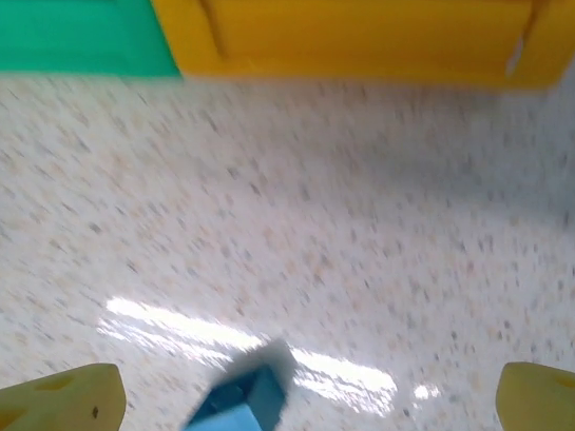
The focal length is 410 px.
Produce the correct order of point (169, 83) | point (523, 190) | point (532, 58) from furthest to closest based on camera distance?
point (169, 83) → point (523, 190) → point (532, 58)

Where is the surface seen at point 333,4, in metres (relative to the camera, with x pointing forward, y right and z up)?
(0.117, 0.013, 0.059)

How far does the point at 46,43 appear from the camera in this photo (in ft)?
0.469

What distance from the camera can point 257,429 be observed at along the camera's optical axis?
153 mm

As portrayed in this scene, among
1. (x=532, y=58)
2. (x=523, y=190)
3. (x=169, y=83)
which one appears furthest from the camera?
(x=169, y=83)

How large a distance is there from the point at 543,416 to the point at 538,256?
9.9 centimetres

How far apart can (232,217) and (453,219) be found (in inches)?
3.57

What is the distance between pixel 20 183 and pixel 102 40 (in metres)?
0.097

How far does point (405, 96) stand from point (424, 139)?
0.060ft

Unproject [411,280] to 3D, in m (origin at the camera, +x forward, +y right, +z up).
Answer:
(0.167, 0.051, -0.027)

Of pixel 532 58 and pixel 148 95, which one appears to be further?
pixel 148 95

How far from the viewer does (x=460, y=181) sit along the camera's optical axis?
0.522ft

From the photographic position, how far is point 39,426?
0.216 feet

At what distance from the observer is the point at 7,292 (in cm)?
20.4

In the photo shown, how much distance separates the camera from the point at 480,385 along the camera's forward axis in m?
0.166

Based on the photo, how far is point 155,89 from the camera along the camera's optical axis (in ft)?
0.585

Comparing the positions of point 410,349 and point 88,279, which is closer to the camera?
point 410,349

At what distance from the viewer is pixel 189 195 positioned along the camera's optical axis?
0.181 m

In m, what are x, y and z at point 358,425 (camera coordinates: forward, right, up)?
(0.178, 0.031, -0.093)

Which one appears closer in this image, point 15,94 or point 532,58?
point 532,58

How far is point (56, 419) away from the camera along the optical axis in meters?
0.070

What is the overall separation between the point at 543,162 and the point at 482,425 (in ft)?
0.364

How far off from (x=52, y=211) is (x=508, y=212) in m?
0.198
